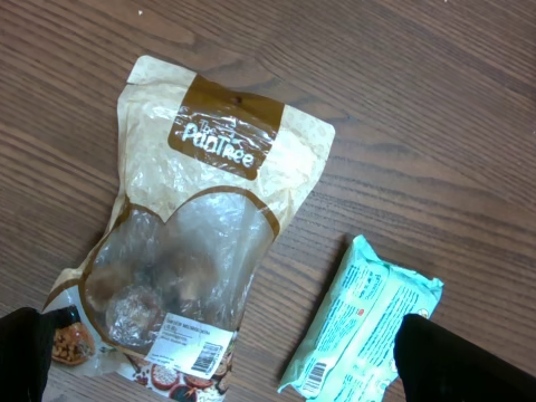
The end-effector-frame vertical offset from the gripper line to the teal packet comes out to 6.1 in down.
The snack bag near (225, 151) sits 6.8 in from the gripper's fingertips.
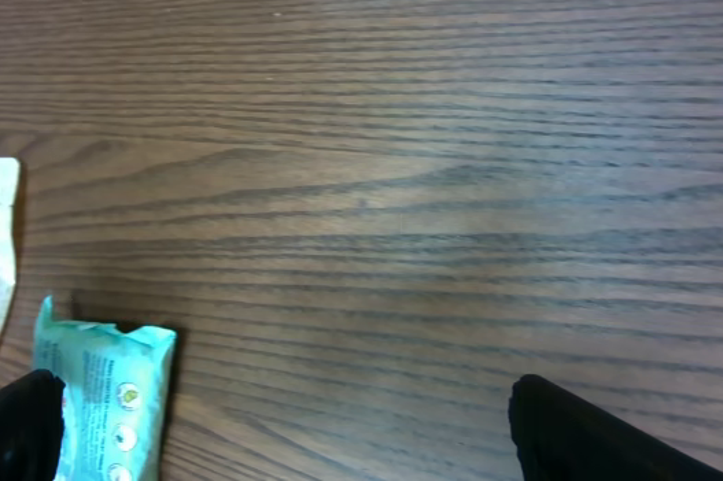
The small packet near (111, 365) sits 5.3 in from the gripper's fingertips.
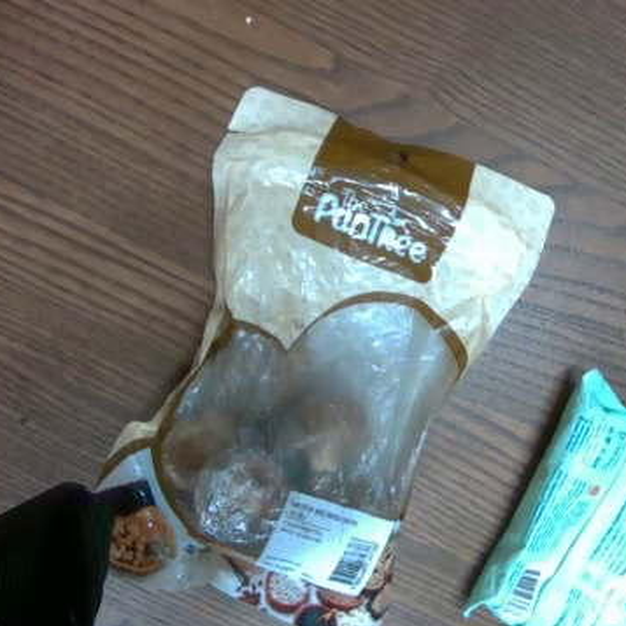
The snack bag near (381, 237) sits 6.8 in from the gripper's fingertips.
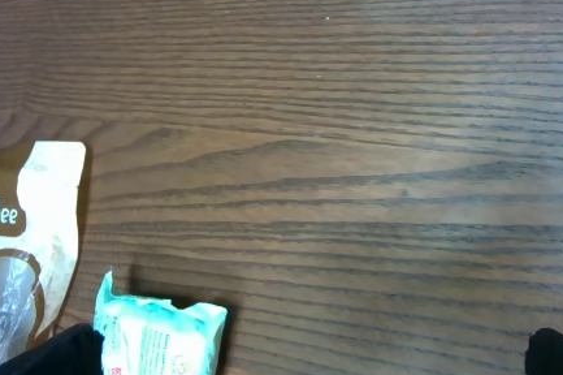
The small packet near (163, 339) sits 5.4 in from the gripper's fingertips.
